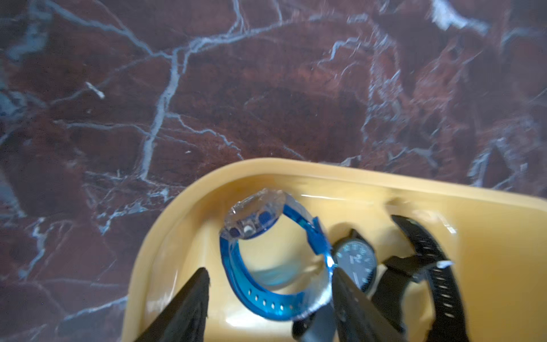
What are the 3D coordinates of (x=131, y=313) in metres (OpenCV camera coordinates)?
(-0.048, 0.046, 0.066)

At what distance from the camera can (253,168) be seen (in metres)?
0.07

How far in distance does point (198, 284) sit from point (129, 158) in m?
0.09

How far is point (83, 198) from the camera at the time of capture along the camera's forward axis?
4.65 inches

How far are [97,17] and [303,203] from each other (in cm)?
17.4

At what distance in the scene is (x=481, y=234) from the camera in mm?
155

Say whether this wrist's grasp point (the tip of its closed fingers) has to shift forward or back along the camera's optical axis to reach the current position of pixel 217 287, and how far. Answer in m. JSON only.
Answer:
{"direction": "forward", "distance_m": 0.036}

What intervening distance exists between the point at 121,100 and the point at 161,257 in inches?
4.05

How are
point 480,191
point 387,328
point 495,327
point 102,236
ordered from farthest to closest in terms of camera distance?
point 495,327, point 102,236, point 480,191, point 387,328

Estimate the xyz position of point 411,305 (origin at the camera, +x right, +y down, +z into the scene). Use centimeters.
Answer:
(12.1, 11.0, 16.6)

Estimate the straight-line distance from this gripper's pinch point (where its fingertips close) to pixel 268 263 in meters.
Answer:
0.04

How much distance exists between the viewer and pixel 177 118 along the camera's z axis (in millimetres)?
128

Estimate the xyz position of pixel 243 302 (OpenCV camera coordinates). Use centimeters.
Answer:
(-1.8, 7.5, 11.6)

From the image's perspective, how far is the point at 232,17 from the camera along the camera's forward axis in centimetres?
13.5

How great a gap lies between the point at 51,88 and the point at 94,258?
0.329 ft

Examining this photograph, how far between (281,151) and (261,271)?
82 mm

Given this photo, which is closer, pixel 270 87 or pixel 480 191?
pixel 480 191

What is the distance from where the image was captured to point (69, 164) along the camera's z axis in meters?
0.12

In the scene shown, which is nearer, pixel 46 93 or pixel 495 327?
pixel 46 93

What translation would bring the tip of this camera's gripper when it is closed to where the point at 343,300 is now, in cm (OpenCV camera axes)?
(2.9, 0.0, -1.6)

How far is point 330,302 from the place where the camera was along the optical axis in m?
0.13

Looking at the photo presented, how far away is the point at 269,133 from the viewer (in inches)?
5.56

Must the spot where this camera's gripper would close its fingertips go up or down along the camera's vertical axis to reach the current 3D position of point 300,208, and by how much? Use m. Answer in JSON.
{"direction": "up", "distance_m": 0.029}

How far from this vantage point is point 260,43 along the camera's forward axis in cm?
13.9

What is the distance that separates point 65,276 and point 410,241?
0.24 metres

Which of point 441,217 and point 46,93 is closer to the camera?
point 46,93

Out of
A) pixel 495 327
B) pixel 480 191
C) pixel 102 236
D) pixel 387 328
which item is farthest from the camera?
pixel 495 327
